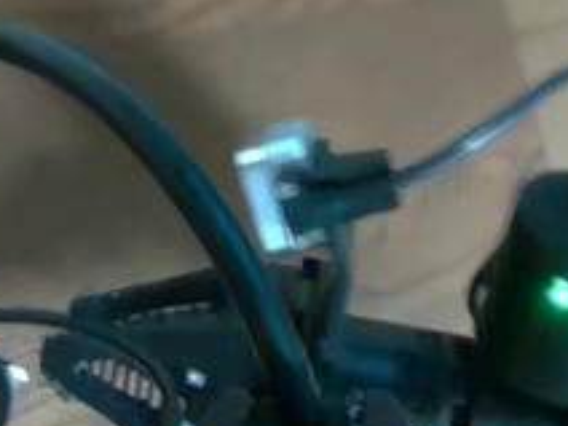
The distance separating the surface at [454, 46] and the surface at [89, 175] is roughly 449 mm.
The Euclidean distance from the surface at [518, 57] to the surface at [478, 368] measures 674 mm.
The scene depth at the surface at [478, 368] is 295 mm.
Along the camera's viewing axis, the surface at [539, 346] is 266 mm out.
Measured from the camera, the surface at [518, 57] is 907 mm away.
The surface at [454, 46] sits 798 mm from the camera.
Seen from the camera, the surface at [89, 175] lies at a depth of 457 mm.
The distance from the camera to the surface at [435, 81] is 760 mm.
